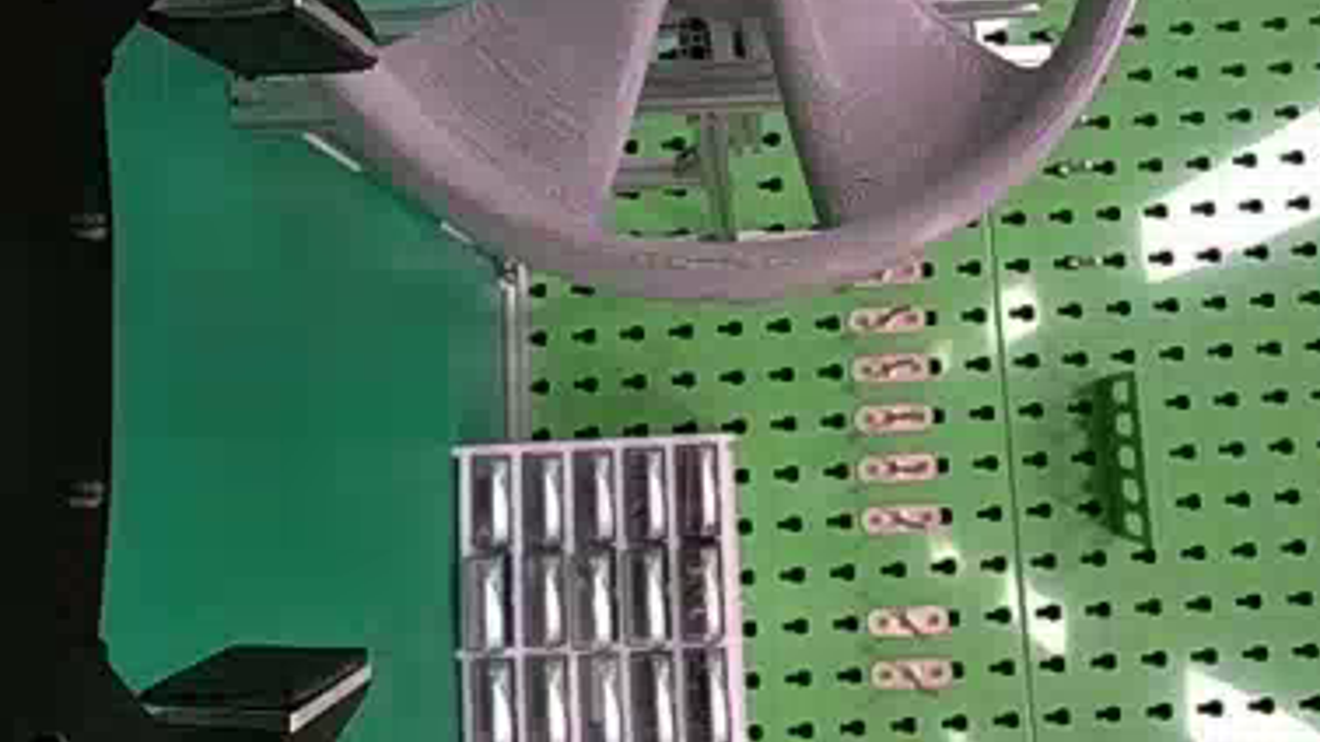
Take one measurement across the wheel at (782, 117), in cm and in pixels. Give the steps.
Physical size ≈ 22.0 cm
Opposite edges: (341, 117), (1076, 117)
Apparent size = 1076 − 341 = 735 px
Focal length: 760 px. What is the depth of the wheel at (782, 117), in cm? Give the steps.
Distance = focal length × physical size ÷ apparent size = 760 × 22.0 ÷ 735 = 22.7 cm
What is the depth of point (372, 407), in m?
0.499
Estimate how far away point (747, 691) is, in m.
0.737
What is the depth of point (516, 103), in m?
0.239
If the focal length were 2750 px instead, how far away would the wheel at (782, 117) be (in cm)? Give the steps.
Distance = focal length × physical size ÷ apparent size = 2750 × 22.0 ÷ 735 = 82.3 cm
